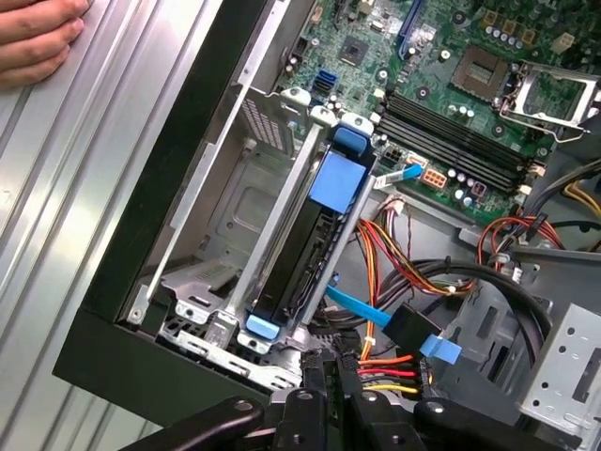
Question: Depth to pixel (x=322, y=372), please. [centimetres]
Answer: ~13.2 cm.

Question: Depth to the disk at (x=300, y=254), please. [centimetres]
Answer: ~19.7 cm.

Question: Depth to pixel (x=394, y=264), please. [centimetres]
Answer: ~28.5 cm.

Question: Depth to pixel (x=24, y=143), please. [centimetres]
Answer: ~35.4 cm.

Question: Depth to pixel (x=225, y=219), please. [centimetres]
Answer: ~35.0 cm.

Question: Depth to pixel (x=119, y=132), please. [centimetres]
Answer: ~35.4 cm.

